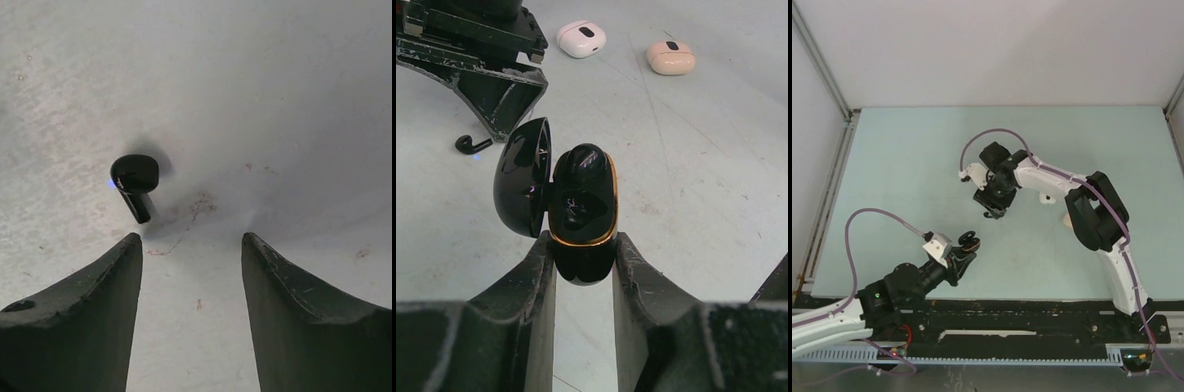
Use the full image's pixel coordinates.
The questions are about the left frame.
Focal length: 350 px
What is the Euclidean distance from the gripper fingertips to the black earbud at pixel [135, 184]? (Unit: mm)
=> 34 millimetres
